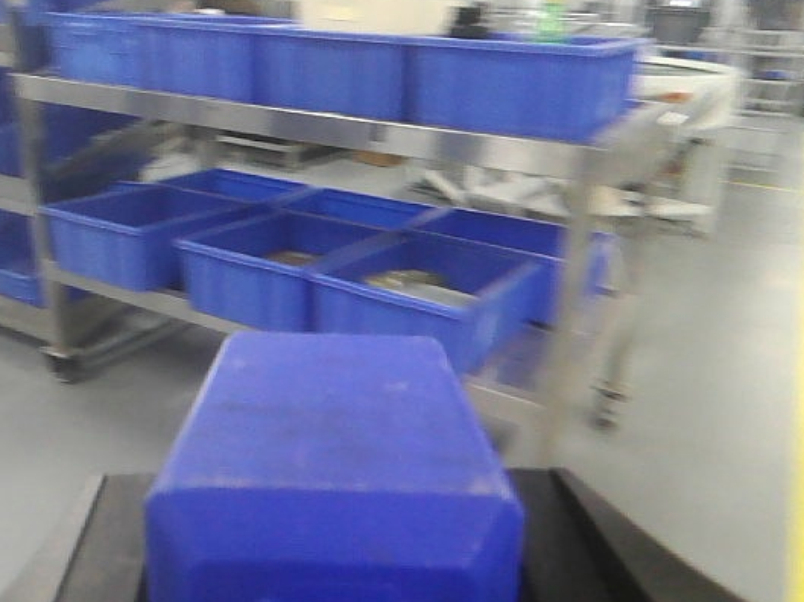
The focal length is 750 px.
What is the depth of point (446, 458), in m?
0.087
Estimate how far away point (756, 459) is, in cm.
201.4
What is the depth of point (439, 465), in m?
0.085
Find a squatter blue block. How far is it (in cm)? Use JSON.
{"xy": [336, 517], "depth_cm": 7.8}
